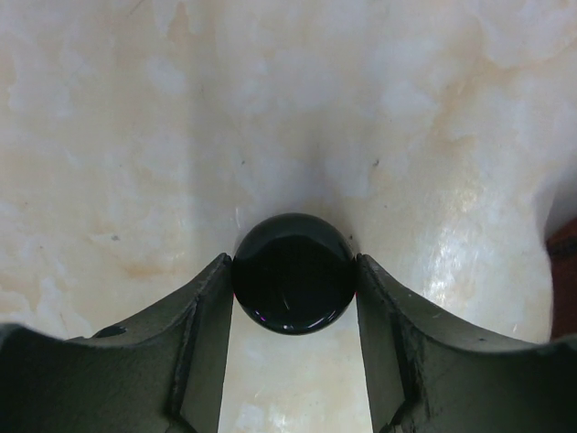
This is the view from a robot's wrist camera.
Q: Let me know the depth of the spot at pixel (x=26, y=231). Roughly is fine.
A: 6 inches.
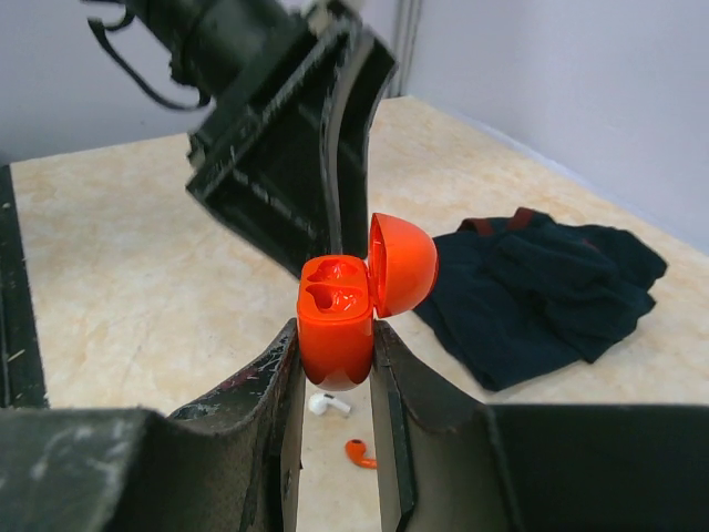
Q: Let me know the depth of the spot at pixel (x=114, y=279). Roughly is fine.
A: 17 inches.
